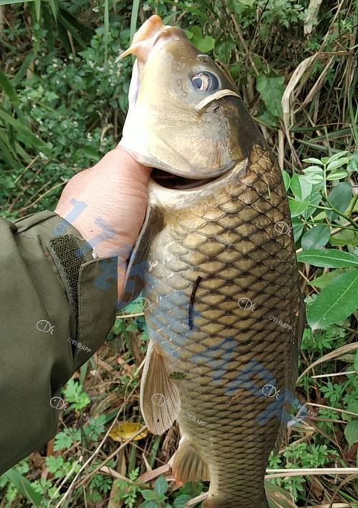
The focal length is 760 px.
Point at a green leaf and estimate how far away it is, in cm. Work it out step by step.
Position in the image: (271, 92)
Edge pixels: (267, 74), (278, 116)
Size in the image = sqrt((278 - 267)**2 + (116 - 74)**2) = 43 px
Physical size ~ 5.0 cm
Depth = focal length * physical size / size in the image = 760 * 5.0 / 43 = 88.4 cm
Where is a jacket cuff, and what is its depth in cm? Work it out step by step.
Position in the image: (79, 282)
Edge pixels: (54, 212), (101, 344)
Size in the image = sqrt((101 - 54)**2 + (344 - 212)**2) = 140 px
Physical size ~ 9.9 cm
Depth = focal length * physical size / size in the image = 760 * 9.9 / 140 = 53.7 cm
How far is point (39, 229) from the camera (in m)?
0.544
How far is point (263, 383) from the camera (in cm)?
60.0
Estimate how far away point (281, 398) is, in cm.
62.0
